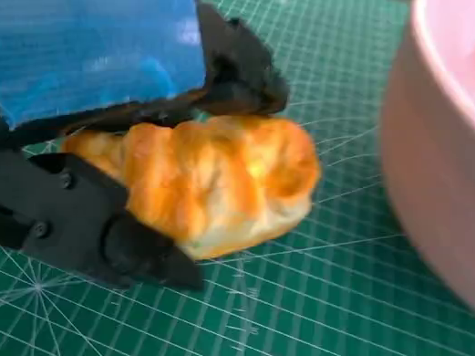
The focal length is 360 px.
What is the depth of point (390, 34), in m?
0.289
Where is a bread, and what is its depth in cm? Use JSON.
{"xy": [223, 183], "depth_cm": 14.3}
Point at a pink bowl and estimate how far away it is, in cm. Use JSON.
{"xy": [438, 108], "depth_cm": 10.3}
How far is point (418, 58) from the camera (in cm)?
11.1
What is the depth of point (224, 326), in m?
0.146
